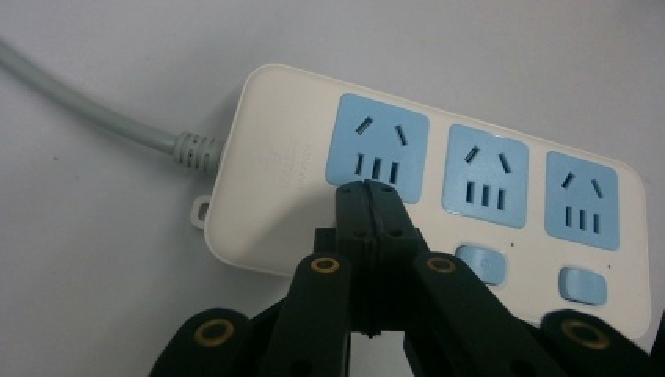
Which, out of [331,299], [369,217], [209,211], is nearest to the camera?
[331,299]

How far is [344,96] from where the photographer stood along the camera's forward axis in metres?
0.121

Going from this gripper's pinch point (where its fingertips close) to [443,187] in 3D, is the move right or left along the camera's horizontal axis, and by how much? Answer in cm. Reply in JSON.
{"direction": "right", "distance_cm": 3.0}

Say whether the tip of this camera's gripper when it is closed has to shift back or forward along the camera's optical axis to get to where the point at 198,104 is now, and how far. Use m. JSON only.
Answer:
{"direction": "forward", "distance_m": 0.028}

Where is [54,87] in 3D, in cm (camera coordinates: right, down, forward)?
(-10.4, -3.8, 12.6)

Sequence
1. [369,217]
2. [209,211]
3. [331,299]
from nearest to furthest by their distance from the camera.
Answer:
[331,299] → [369,217] → [209,211]

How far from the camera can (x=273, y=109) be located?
11.6 centimetres

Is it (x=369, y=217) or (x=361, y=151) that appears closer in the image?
(x=369, y=217)

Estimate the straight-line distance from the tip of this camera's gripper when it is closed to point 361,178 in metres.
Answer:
0.011

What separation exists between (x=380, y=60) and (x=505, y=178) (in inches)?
3.13

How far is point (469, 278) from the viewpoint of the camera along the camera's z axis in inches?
2.63

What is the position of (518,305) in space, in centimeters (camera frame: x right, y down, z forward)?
(6.5, 4.1, 11.8)

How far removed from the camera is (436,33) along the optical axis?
6.78 inches

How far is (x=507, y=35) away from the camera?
18.1cm

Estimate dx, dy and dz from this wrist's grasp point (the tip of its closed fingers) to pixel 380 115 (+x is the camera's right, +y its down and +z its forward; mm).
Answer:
(8, -34, 9)

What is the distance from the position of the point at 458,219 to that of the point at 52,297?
0.144 meters

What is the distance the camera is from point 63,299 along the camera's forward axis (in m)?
0.118

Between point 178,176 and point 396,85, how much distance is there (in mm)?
105

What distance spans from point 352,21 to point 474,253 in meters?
0.120

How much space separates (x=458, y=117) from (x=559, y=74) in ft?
0.324

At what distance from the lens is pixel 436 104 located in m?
0.164

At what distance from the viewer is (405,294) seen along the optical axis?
0.077 metres

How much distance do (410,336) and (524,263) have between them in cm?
6.9

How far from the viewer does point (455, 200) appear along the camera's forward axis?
121mm

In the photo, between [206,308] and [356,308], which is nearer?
[356,308]

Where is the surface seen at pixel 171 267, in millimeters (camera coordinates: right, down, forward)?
(-60, 29, 127)
